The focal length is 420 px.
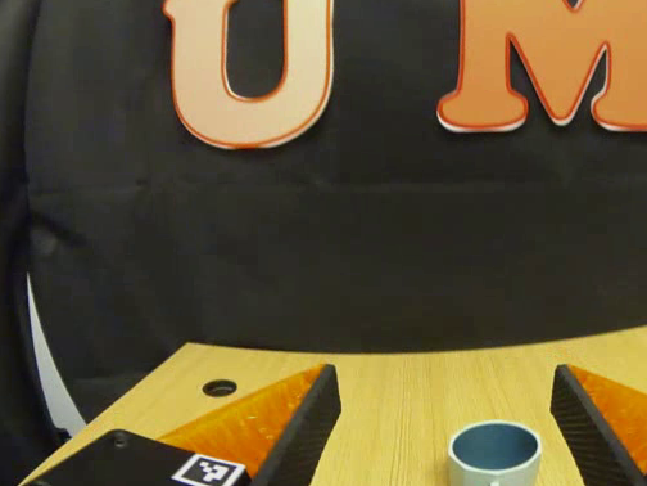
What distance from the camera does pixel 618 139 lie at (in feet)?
1.451

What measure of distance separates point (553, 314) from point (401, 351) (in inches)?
10.02

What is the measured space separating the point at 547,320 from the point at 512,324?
0.188 ft

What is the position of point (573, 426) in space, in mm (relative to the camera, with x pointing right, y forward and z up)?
(72, 102, -70)

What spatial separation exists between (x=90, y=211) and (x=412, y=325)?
62.6cm

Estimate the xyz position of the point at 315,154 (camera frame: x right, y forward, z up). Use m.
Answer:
(-0.014, 0.555, 0.135)

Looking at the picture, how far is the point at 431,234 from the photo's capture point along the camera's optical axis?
56.3 centimetres

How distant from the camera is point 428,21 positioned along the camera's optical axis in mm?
451

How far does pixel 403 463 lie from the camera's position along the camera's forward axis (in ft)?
1.181

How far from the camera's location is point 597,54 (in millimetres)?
400

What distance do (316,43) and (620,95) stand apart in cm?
43.0

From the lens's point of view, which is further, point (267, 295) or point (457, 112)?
point (267, 295)

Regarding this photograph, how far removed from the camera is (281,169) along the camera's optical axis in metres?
0.574

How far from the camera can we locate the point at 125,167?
64.4cm

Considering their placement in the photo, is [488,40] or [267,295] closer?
[488,40]

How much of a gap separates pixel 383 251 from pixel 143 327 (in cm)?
53.3

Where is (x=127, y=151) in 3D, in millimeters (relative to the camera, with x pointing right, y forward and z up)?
(-344, 631, 158)

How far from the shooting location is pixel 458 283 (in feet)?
1.901

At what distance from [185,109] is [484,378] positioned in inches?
23.86

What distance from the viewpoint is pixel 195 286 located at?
695 mm
